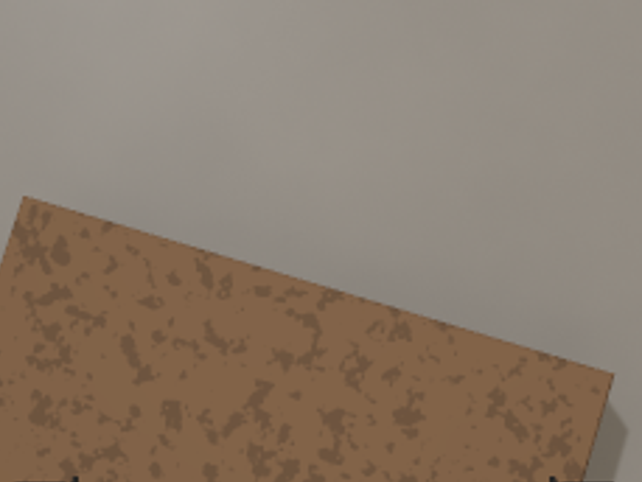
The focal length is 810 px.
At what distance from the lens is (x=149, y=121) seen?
218 millimetres

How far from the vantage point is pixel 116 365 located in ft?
0.61

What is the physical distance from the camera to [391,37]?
0.715 feet

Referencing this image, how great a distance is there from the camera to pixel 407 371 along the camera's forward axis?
18.0 centimetres

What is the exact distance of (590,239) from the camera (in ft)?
0.67
